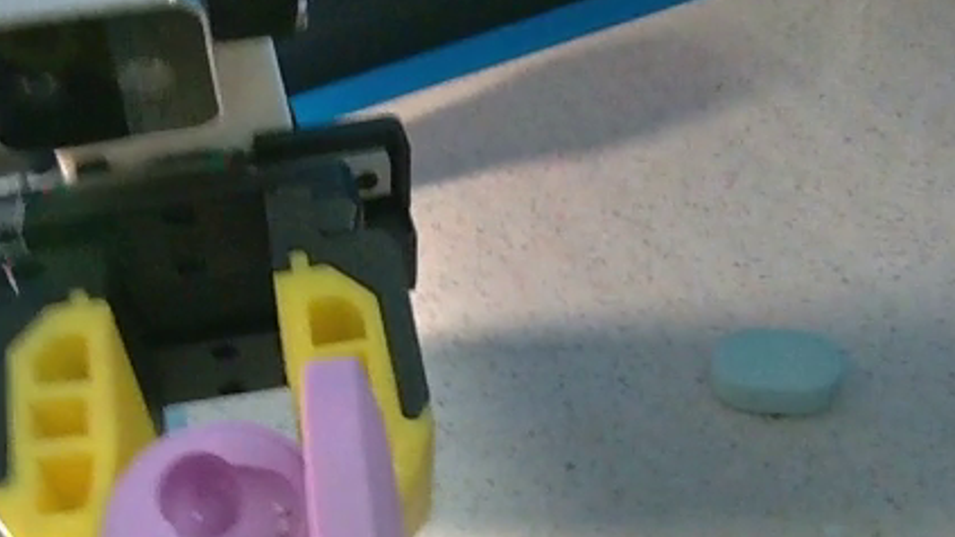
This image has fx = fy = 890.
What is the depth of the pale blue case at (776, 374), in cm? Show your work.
Actual size ≈ 4.3 cm
Endpoints: (774, 416), (780, 330)
Size in the image = √((780 − 774)² + (416 − 330)²) = 86 px
Depth = focal length × actual size ÷ size in the image = 890 × 4.3 ÷ 86 = 44.5 cm
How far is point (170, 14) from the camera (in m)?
0.135
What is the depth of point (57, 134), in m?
0.159
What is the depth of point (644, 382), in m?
0.471
